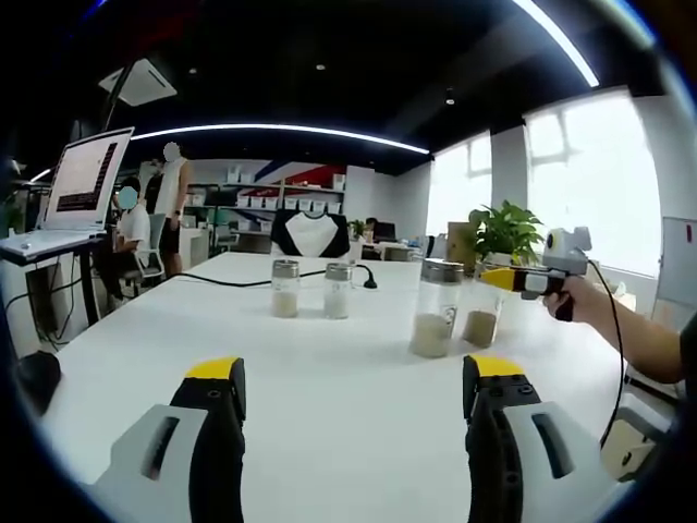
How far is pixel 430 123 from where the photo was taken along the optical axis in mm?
2991

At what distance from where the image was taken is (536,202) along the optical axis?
197.2 centimetres

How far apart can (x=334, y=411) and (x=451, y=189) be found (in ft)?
13.00

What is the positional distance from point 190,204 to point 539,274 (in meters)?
5.62

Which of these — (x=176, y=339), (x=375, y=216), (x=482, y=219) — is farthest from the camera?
(x=375, y=216)

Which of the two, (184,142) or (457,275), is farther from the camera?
(184,142)

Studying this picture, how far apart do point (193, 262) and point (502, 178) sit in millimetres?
4725

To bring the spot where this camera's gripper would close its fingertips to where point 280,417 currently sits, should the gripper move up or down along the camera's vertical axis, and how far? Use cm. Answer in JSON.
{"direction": "down", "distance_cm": 7.4}

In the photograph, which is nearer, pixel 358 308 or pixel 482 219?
pixel 358 308

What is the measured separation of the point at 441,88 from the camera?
2.07 metres

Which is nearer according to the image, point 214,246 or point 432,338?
point 432,338

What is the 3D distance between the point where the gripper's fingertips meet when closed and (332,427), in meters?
0.08

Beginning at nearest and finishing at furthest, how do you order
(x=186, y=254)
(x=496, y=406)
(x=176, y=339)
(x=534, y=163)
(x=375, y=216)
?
(x=496, y=406), (x=176, y=339), (x=534, y=163), (x=186, y=254), (x=375, y=216)

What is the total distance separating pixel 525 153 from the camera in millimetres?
2002

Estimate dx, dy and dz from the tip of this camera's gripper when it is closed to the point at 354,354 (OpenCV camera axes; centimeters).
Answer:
(0.1, 6.5, 14.0)

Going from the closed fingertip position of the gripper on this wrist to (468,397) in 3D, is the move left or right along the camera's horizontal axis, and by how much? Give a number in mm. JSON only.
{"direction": "right", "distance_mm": 55}

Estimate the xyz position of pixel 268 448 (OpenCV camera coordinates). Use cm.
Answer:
(-5.9, 12.7, 10.8)

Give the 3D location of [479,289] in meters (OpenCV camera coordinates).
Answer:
(0.174, 0.041, 0.290)

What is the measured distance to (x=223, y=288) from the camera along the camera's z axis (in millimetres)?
462

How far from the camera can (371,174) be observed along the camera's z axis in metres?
5.18

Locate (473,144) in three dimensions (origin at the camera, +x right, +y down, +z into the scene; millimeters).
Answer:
(1842, -1814, 2952)

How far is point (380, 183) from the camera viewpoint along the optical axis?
206.38 inches

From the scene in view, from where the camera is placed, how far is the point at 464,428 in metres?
0.14

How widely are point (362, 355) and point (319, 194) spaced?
500.4cm

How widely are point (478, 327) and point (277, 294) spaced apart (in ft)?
1.03

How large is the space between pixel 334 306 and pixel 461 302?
0.34 metres

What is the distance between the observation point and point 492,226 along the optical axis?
2.749ft
